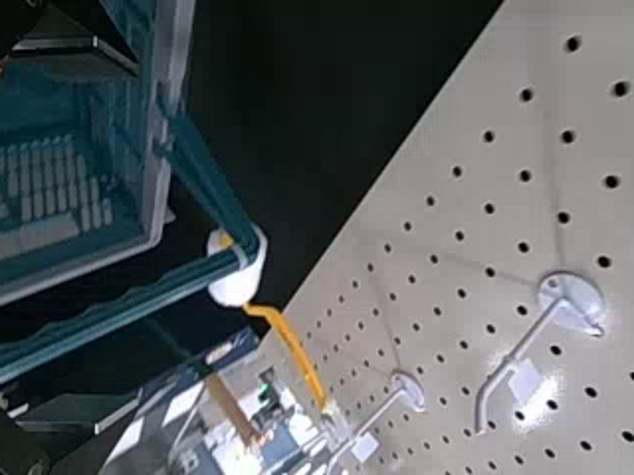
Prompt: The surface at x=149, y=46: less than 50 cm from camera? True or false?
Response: True.

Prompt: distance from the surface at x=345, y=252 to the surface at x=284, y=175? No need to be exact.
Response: 10 cm or so.

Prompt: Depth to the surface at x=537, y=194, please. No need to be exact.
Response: I'd say 22 cm.

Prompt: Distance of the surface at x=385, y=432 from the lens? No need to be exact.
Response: Estimated at 40 cm.

